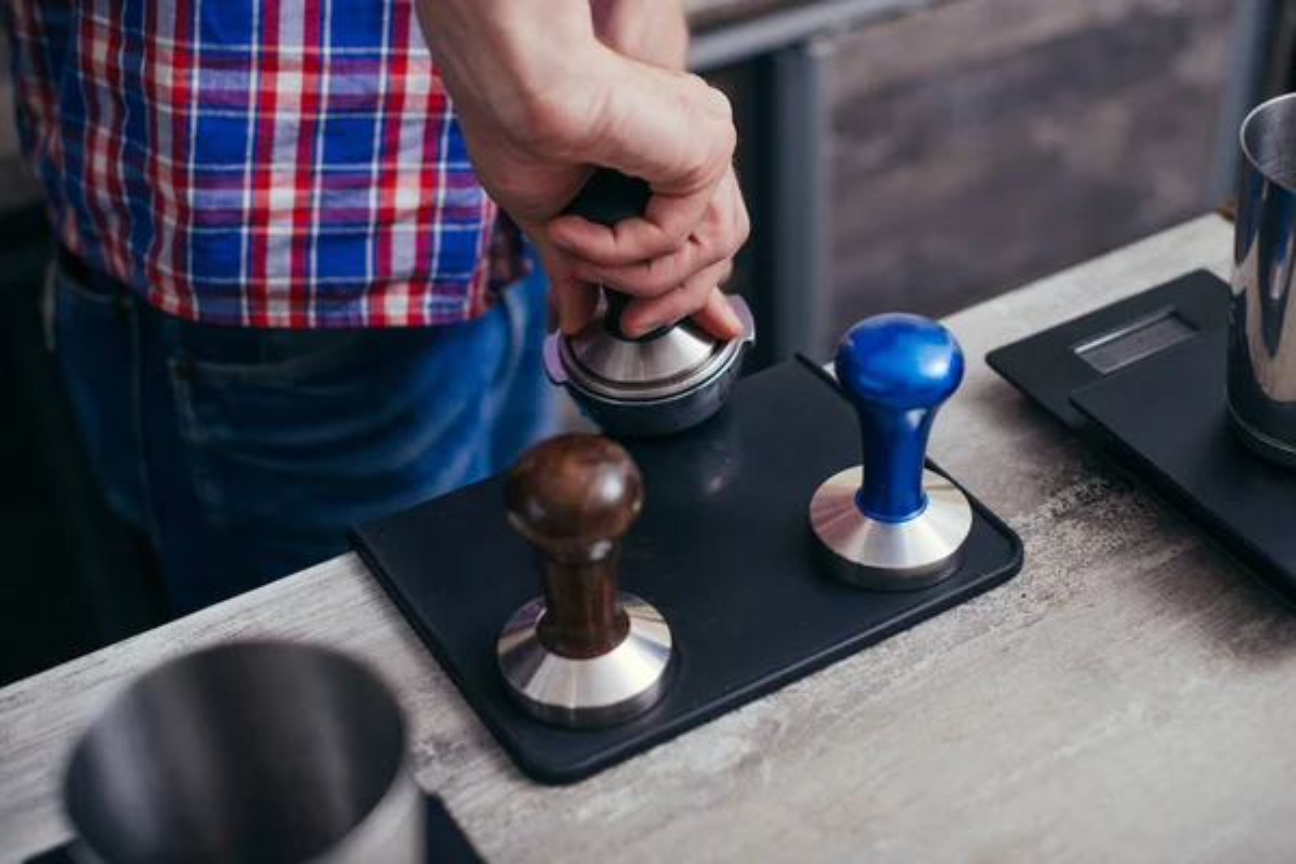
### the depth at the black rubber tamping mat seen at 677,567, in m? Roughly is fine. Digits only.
0.87

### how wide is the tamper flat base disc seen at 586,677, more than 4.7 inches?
Nope.

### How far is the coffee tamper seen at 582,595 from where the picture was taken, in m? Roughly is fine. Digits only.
0.80

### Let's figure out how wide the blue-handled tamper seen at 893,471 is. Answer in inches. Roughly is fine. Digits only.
2

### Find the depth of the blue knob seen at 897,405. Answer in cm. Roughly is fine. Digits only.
83

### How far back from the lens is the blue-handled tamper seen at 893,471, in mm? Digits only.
860

